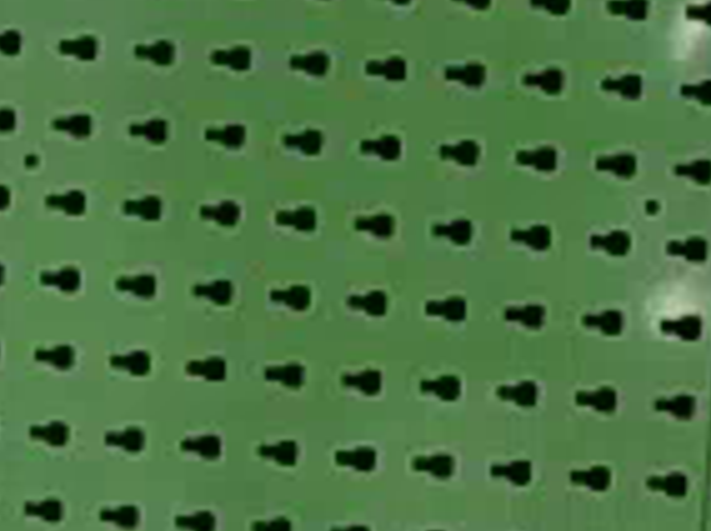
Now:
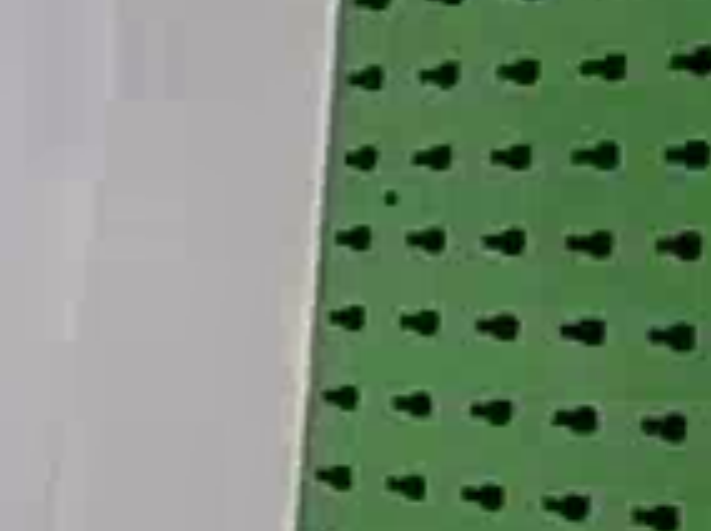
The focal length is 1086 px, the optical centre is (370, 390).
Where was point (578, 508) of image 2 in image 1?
[210, 452]
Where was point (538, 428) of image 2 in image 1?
[175, 377]
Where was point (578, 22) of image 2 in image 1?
[209, 14]
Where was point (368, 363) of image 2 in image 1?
[8, 318]
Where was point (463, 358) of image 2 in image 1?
[102, 315]
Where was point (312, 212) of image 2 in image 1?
out of view
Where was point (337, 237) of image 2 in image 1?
out of view
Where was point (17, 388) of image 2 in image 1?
out of view
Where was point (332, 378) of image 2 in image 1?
out of view
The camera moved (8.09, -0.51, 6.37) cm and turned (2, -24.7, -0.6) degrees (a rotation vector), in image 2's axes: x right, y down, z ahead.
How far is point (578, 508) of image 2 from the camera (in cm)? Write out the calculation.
Same point in image 1: (210, 452)
Lens distortion: small
Without the rotation = (210, 452) rotated by (-2, 24.7, 0.6) degrees = (687, 494)
Parallax in x = 687 - 578 = 109 px
Pixels from centre = 687 - 370 = 317 px
Depth = (focal length × move right - pixels from centre × move ahead) / parallax = (1086 × 8.09 - 317 × 6.37) / 109 = (8785.74 - 2019.29) / 109 = 6766.45 / 109 = 62.1 cm
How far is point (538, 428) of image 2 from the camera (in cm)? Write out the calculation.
Same point in image 1: (175, 377)
Lens distortion: small
Without the rotation = (175, 377) rotated by (-2, 24.7, 0.6) degrees = (651, 416)
Parallax in x = 651 - 538 = 113 px
Pixels from centre = 651 - 370 = 281 px
Depth = (focal length × move right - pixels from centre × move ahead) / parallax = (1086 × 8.09 - 281 × 6.37) / 113 = (8785.74 - 1789.97) / 113 = 6995.77 / 113 = 61.9 cm
